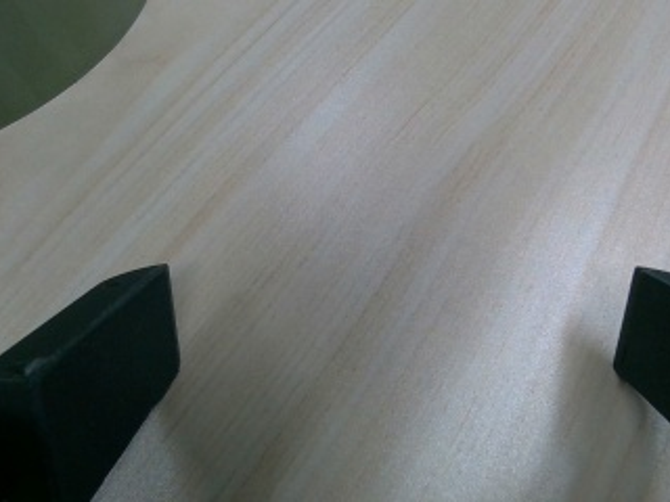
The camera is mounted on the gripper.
What depth does the camera see the spot at (501,425) at? Tell me briefly. The camera depth at the spot at (501,425) is 3.5 inches.
Taking the spot at (168,300) as the reference, how far behind it is the spot at (302,93) in depth? Use a full sentence. The depth of the spot at (302,93) minus the depth of the spot at (168,300) comes out to 1.9 inches.
Depth check: which is nearer the camera, the spot at (344,63) or the spot at (118,358)? Use a full sentence. The nearer to the camera, of the spot at (344,63) and the spot at (118,358), is the spot at (118,358).
What distance is the spot at (47,287) from the camera at? Tell me briefly. The camera depth at the spot at (47,287) is 4.2 inches.
